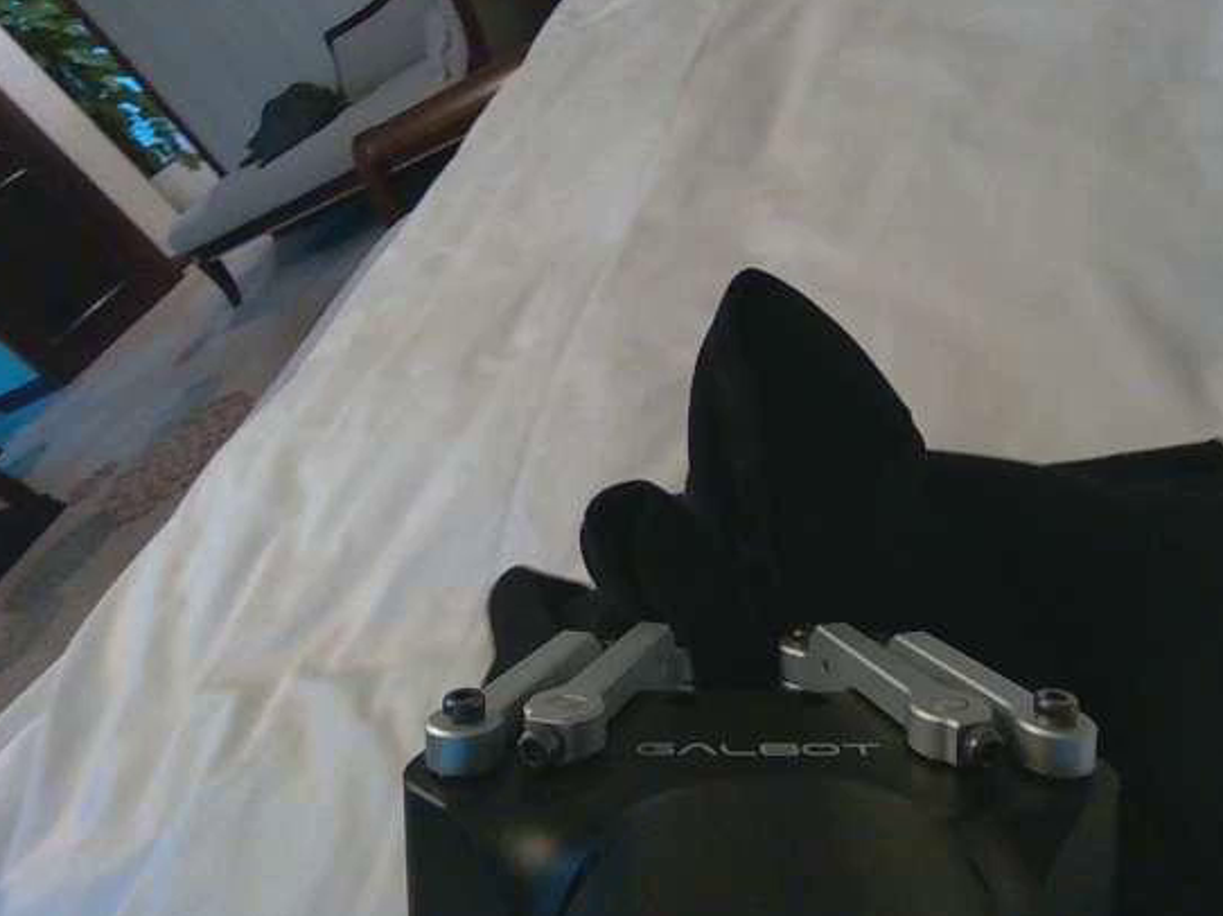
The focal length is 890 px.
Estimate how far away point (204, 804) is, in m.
0.38
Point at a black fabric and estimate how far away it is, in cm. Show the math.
Pixel: (305, 107)
Endpoints: (247, 145), (330, 90)
Size in the image = √((330 − 247)² + (145 − 90)²) = 100 px
Physical size ≈ 42.6 cm
Depth = focal length × physical size ÷ size in the image = 890 × 42.6 ÷ 100 = 379.1 cm
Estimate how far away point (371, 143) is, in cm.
165.3
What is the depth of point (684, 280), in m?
0.50
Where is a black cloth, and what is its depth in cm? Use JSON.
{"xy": [1178, 585], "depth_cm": 23.0}
